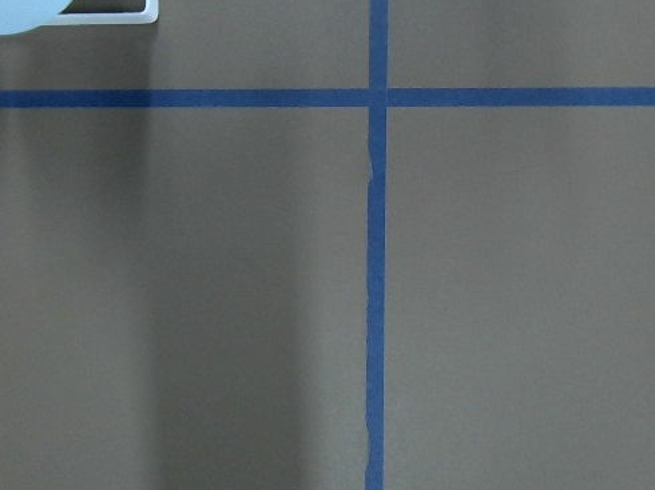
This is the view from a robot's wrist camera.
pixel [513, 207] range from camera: 32.6 cm
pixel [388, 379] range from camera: 34.0 cm
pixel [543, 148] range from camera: 32.2 cm
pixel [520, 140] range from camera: 32.3 cm
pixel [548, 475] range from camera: 33.7 cm
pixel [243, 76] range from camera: 33.4 cm
